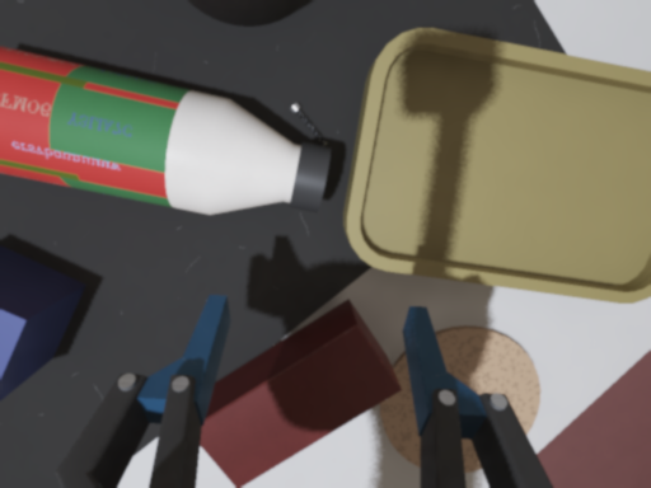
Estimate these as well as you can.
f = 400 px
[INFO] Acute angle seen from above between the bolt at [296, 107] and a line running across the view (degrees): 50
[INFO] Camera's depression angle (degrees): 77
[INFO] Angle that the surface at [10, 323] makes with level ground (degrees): 0
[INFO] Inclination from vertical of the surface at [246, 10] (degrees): 1
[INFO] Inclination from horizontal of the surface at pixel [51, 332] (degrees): 90
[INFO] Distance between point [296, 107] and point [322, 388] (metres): 0.137
